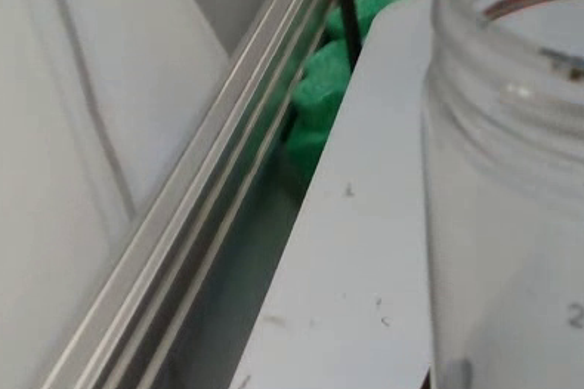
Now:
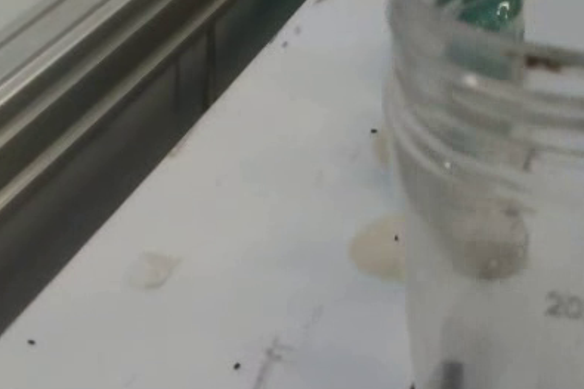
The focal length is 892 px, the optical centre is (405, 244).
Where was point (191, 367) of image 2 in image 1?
out of view
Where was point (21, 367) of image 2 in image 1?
out of view
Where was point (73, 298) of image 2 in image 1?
out of view
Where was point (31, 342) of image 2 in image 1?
out of view
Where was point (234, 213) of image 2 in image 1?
out of view
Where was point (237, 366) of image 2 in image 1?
out of view
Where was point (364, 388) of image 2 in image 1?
out of view
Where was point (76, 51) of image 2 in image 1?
out of view
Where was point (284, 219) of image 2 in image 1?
out of view
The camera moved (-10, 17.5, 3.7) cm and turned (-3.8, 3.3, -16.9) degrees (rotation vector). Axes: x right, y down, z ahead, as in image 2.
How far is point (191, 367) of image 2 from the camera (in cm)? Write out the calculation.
Same point in image 1: out of view, so can't triangulate
Depth ~ 30.0 cm
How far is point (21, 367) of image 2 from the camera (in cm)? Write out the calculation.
Same point in image 1: out of view, so can't triangulate
Depth ~ 30.9 cm
